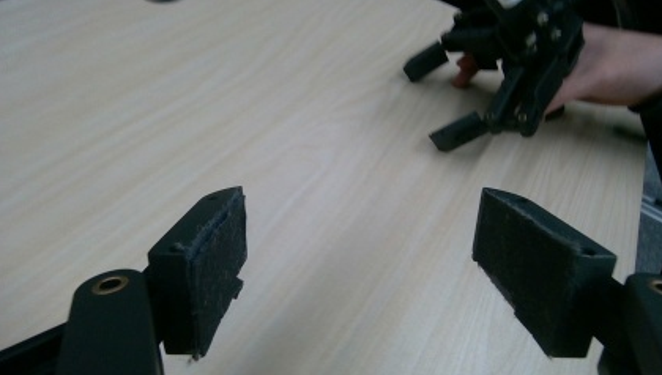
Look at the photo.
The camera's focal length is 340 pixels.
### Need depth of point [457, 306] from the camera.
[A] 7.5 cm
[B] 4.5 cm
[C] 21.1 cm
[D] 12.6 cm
[C] 21.1 cm

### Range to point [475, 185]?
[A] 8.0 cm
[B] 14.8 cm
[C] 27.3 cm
[C] 27.3 cm

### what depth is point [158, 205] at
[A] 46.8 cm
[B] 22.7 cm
[B] 22.7 cm

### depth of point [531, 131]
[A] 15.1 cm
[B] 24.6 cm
[B] 24.6 cm

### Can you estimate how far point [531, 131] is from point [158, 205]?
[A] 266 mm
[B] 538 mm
[A] 266 mm

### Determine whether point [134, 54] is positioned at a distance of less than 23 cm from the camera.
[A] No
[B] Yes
[A] No

